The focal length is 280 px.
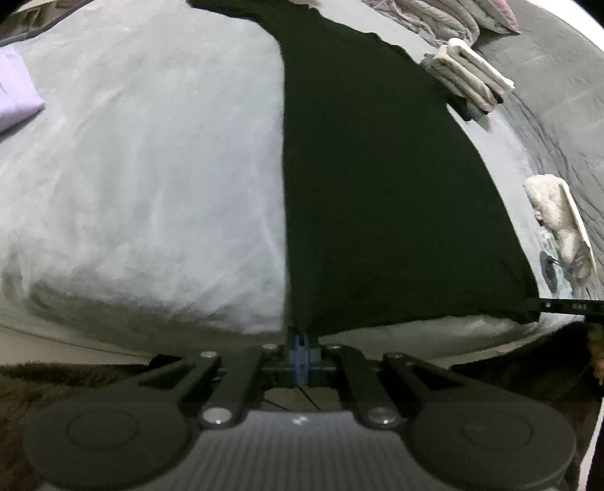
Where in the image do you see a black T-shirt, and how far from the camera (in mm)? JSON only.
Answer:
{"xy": [377, 181], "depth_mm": 222}

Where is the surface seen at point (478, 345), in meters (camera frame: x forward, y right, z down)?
(0.268, 0.204, 0.090)

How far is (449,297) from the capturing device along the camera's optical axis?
214 millimetres

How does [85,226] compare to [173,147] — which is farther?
[173,147]

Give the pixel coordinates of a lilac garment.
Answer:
(14, 94)

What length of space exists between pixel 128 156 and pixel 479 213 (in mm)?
358

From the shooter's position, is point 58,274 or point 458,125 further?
point 458,125

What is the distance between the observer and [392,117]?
0.286 m

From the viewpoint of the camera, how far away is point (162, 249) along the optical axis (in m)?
0.136

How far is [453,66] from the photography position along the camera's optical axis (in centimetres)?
45.1

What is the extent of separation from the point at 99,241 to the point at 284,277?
107 mm

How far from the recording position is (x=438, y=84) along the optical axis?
463mm

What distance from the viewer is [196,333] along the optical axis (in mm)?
151

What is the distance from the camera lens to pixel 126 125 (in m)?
0.148

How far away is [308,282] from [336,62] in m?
0.307

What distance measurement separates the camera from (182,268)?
140 millimetres

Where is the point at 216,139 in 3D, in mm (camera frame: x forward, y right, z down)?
(175, -58, -87)

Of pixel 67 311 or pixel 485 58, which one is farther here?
pixel 485 58

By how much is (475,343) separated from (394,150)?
22.2cm
